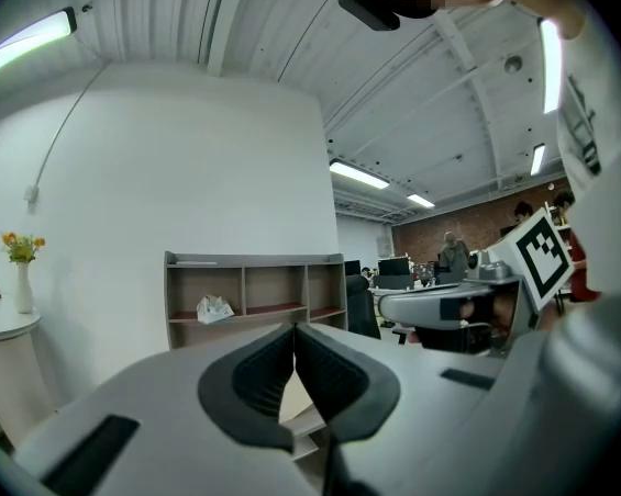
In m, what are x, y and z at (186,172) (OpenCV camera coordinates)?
(-0.629, -0.387, 0.665)

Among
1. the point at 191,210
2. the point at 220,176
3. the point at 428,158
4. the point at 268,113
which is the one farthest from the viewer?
the point at 428,158

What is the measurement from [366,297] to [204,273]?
131.8 centimetres

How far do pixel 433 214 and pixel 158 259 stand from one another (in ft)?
17.861

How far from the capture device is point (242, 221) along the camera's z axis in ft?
2.621

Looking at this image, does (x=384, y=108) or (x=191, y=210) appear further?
(x=384, y=108)

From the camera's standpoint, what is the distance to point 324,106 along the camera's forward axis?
1.433 metres

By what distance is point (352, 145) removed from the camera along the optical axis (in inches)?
81.88

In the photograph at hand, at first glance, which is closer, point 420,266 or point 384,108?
point 384,108

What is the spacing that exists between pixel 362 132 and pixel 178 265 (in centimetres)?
234.0

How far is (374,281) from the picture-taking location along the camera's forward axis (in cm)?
292.9

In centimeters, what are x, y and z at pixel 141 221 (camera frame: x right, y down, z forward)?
(-77.4, -11.9, 53.5)

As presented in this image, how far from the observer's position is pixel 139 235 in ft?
1.726

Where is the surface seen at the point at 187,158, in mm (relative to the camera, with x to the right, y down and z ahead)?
(-643, -476, 670)

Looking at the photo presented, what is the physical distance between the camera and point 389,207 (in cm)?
409.0

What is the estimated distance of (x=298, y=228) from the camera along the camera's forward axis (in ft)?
3.173

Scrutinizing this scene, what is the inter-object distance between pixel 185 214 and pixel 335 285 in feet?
2.939

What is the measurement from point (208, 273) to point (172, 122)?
0.918 metres

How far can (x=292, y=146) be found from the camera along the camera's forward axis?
103.4cm

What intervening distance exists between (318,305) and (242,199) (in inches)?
28.95

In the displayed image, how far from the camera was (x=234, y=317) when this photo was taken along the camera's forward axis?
1.988 feet

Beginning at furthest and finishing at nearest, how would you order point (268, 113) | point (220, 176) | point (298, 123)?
point (298, 123), point (268, 113), point (220, 176)

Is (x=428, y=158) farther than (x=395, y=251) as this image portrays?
No
